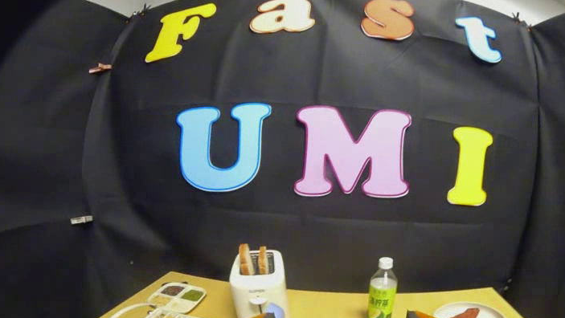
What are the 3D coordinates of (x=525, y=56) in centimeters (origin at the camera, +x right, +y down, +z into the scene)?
(94.2, -59.9, 67.6)

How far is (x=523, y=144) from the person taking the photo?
670 mm

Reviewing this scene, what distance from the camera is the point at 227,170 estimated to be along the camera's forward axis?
0.791 m

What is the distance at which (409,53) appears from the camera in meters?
0.741

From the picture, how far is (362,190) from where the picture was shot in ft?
2.392

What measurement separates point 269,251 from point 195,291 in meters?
0.282

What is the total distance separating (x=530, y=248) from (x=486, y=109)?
0.645m

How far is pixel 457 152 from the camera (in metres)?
0.705

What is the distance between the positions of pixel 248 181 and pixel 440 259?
27.01 inches

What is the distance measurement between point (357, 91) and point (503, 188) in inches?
25.06

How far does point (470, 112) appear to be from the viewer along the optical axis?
0.705 meters

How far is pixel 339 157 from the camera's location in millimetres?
740

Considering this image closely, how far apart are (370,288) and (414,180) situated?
0.409 meters

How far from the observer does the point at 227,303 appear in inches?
24.33

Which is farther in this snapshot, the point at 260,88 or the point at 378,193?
the point at 260,88

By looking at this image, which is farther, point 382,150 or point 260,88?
point 260,88

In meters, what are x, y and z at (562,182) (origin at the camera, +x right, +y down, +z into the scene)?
(0.968, 0.025, 0.532)

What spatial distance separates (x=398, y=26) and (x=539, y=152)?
2.495 feet

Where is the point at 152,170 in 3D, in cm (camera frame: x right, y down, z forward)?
(-46.0, 2.2, 84.5)

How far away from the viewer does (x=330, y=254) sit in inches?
28.82
